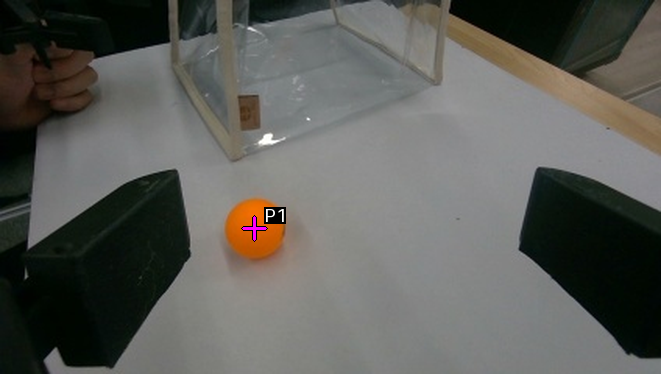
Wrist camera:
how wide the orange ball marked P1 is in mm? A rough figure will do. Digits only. 38
